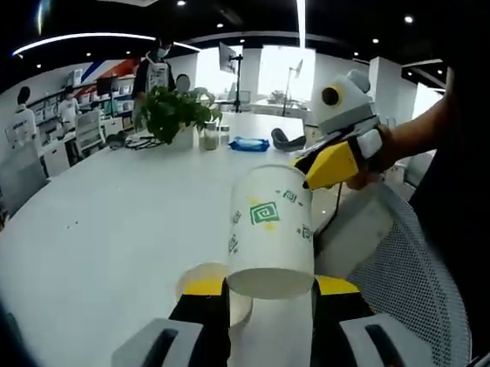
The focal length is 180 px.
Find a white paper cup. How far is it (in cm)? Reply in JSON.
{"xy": [270, 237], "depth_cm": 9.8}
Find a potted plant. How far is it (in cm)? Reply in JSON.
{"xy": [170, 115], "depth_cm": 60.0}
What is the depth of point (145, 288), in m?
0.224
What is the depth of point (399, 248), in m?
0.206
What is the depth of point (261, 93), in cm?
500.8
